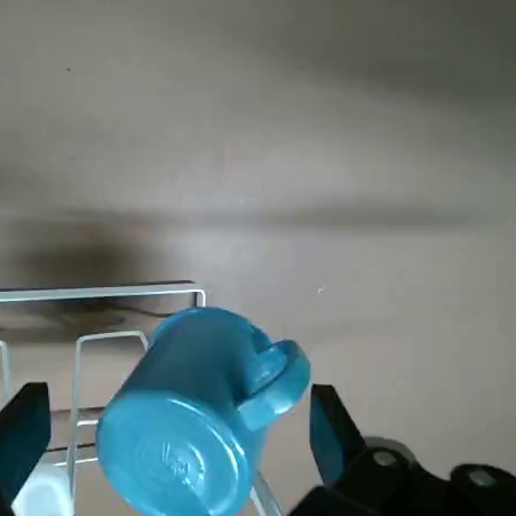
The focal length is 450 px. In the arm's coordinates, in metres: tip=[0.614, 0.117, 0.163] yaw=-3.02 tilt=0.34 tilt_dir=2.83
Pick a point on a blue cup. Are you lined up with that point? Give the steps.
Blue cup: pixel (193, 426)
Going straight down, the gripper lands at: (174, 372)
Offset right in the image ≈ 0.003 m
Offset up in the image ≈ -0.015 m
Image right, in the arm's axes = (cos(yaw), sin(yaw)) = (cos(-3.02), sin(-3.02)) = (-0.993, -0.121)
Image up, in the arm's axes = (-sin(yaw), cos(yaw)) = (0.121, -0.993)
Move = offset right * image right + offset up * image up = 0.003 * (-0.993, -0.121) + (-0.015) * (0.121, -0.993) = (-0.005, 0.015) m
New position = tip + move = (0.614, 0.117) + (-0.005, 0.015) = (0.609, 0.132) m
Distance to move = sqrt((-0.005)^2 + 0.015^2) = 0.016 m
Lined up (within 0.02 m)? 0.016 < 0.02, so yes
